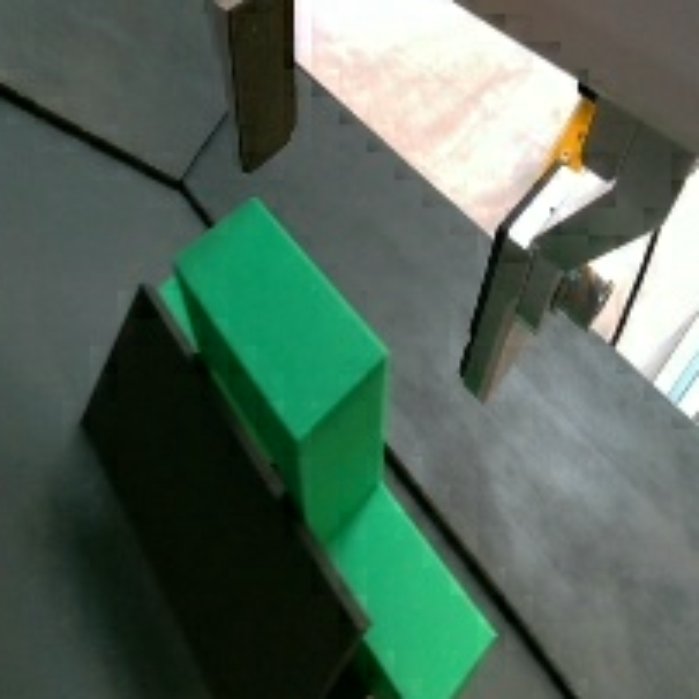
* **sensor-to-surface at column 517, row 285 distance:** 0.108 m
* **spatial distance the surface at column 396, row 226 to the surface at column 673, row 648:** 0.318 m
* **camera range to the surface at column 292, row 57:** 0.152 m
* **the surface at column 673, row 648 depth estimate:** 0.334 m
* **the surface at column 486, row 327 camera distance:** 0.116 m
